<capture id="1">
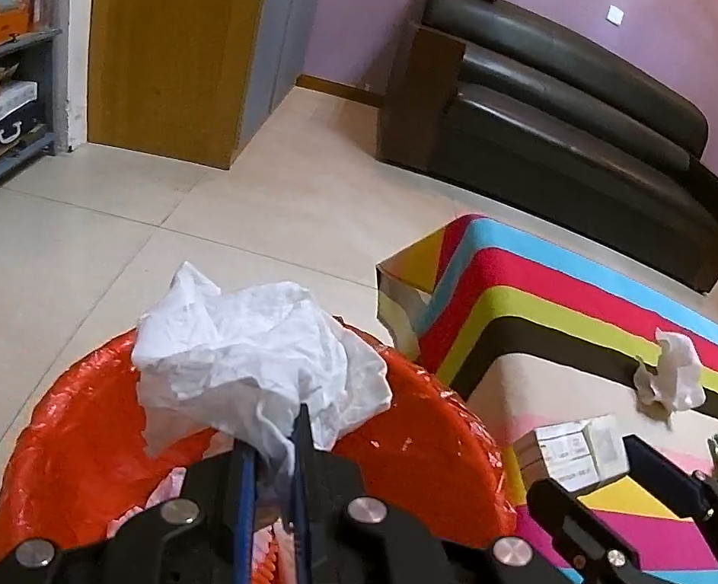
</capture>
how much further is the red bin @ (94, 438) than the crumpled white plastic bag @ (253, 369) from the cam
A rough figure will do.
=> By about 4 in.
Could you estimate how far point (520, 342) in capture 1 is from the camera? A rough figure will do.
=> Around 14 in.
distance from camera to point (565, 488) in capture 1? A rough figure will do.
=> Close to 6 in.
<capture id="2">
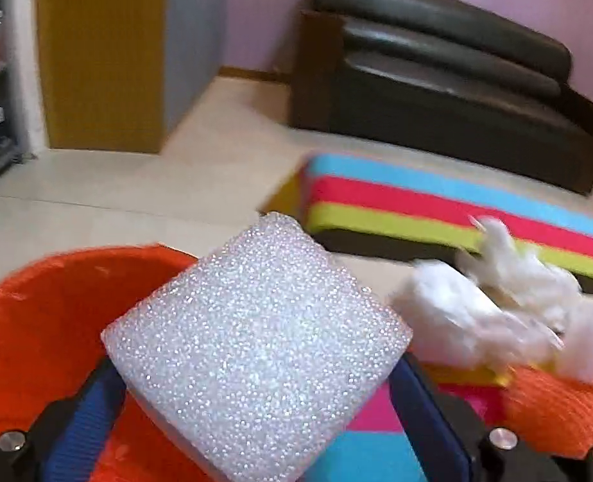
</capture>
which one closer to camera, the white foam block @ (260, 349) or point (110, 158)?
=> Going with the white foam block @ (260, 349).
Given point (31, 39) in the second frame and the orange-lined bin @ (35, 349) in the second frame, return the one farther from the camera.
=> The more distant is point (31, 39) in the second frame.
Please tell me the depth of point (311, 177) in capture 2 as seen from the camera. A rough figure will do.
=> Depth: 19 in.
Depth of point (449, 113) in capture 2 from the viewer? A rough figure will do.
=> 65 in or so.
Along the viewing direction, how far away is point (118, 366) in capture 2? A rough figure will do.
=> Its depth is about 3 in.
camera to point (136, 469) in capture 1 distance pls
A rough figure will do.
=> It's roughly 12 in from the lens.
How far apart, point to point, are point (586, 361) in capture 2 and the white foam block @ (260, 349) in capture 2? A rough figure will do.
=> About 10 in.
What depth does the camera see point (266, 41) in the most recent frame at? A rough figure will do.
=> Point (266, 41) in the most recent frame sits about 86 in away.
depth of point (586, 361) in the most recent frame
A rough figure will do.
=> Maybe 8 in.
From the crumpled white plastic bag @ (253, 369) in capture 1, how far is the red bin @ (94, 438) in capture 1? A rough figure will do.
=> It's about 7 in.
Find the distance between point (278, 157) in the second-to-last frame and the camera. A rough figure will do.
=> Somewhere near 60 in.
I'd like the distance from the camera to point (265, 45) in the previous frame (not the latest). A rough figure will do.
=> Depth: 49 in.
